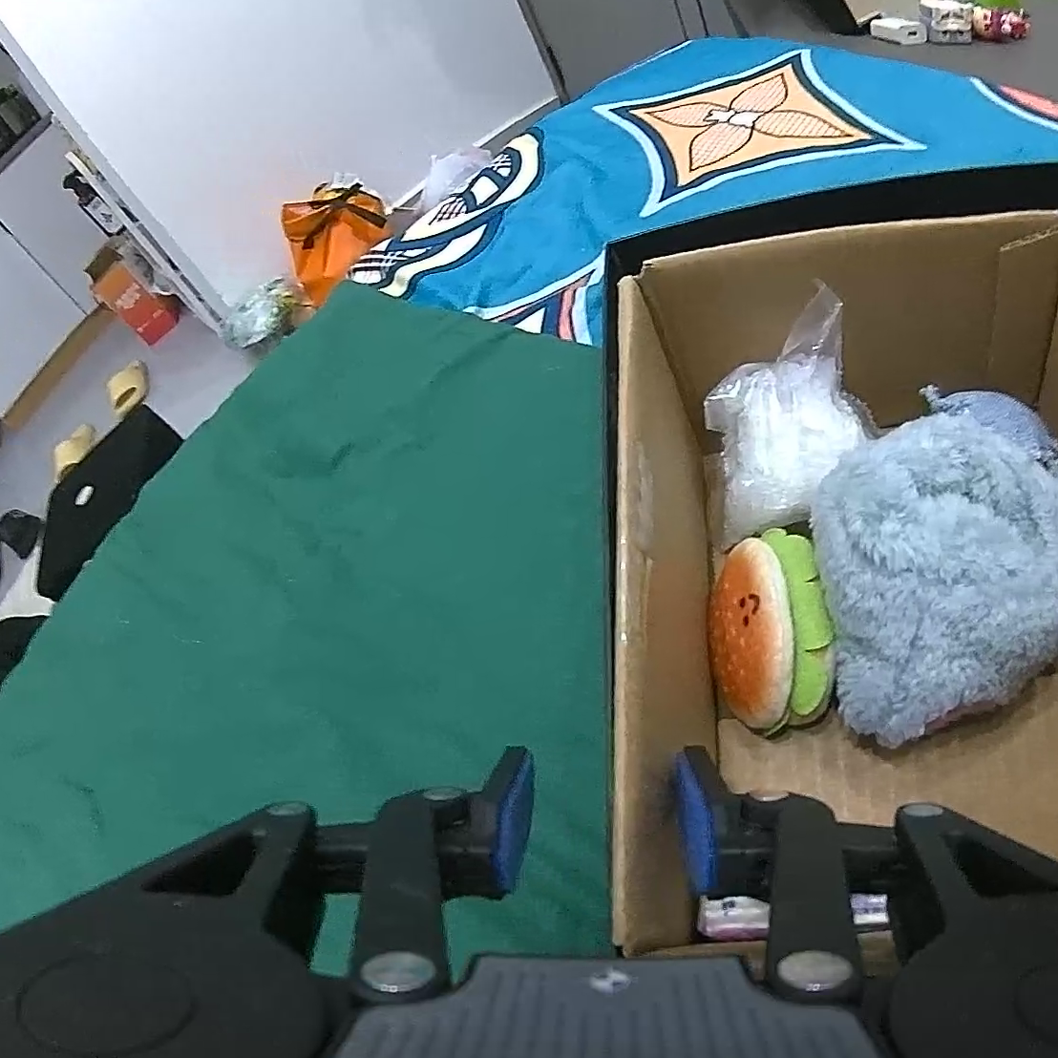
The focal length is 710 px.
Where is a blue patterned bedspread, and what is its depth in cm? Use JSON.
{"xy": [709, 126], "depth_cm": 42.3}
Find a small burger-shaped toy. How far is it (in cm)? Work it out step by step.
Location: (768, 617)
Edges: (743, 540), (792, 724)
Apparent size = √((792 − 743)² + (724 − 540)²) = 190 px
Actual size ≈ 5.7 cm
Depth = focal length × actual size / apparent size = 710 × 5.7 / 190 = 21.3 cm
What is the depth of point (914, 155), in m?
0.351
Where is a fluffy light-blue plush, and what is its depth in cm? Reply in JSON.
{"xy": [942, 536], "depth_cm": 16.2}
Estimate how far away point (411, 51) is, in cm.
110.2
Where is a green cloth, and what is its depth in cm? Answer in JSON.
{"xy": [354, 596], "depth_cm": 32.8}
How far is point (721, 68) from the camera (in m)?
0.463
